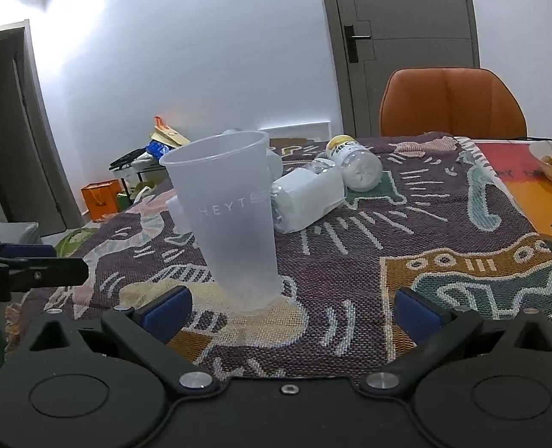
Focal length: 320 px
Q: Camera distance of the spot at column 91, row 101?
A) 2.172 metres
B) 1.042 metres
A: A
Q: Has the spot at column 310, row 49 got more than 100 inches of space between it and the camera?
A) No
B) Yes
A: A
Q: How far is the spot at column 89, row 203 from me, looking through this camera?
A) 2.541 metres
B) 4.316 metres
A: A
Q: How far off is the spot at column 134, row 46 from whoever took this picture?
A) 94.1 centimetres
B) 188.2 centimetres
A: B
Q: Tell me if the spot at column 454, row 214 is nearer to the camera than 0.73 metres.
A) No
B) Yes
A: B
